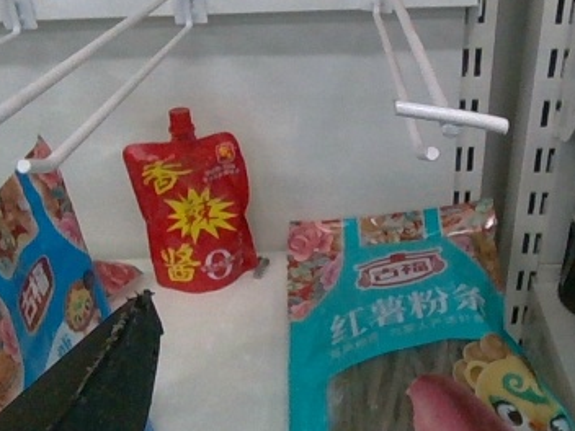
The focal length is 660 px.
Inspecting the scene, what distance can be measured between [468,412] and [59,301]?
258mm

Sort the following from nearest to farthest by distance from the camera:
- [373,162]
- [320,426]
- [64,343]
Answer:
[64,343] < [320,426] < [373,162]

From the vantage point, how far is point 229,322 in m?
0.585

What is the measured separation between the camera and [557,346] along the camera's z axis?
23.26 inches

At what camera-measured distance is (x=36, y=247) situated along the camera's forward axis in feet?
1.255

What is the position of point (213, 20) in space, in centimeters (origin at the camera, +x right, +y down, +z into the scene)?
(-6.0, -15.9, 53.6)

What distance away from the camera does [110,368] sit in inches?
3.36

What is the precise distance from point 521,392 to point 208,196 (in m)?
0.302

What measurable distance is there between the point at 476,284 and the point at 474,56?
0.201 m

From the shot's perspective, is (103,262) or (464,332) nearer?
(464,332)

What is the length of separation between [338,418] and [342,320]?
3.69 inches

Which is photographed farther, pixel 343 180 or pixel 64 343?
pixel 343 180

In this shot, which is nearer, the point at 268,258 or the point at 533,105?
the point at 533,105

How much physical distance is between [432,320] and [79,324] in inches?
9.64

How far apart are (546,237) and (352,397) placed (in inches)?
11.86

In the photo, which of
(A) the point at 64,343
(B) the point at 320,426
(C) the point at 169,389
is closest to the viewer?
(A) the point at 64,343

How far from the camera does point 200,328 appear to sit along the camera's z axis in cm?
58.3

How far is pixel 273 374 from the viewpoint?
0.530 m

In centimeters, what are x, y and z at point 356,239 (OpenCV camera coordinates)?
(6.6, 2.2, 62.1)

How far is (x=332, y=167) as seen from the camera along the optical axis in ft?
2.013

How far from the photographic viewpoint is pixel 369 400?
45.3 centimetres

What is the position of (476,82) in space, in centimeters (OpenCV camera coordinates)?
(17.0, -12.0, 57.2)

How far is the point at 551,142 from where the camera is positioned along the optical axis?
0.585 meters
